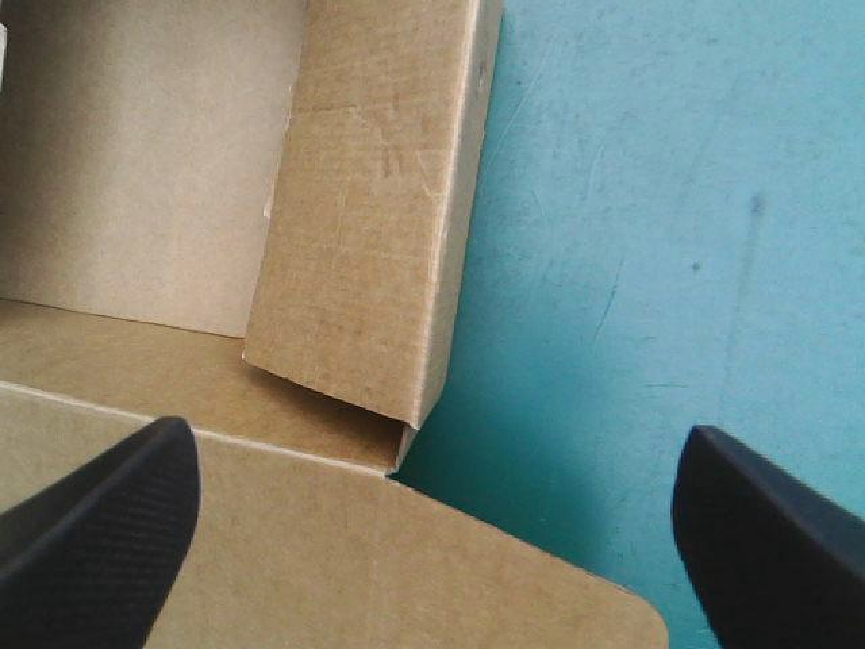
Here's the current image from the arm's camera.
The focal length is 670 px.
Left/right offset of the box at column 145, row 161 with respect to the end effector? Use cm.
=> About 14.2 centimetres to the left.
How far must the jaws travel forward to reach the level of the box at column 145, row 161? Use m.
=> Close to 0.229 metres.
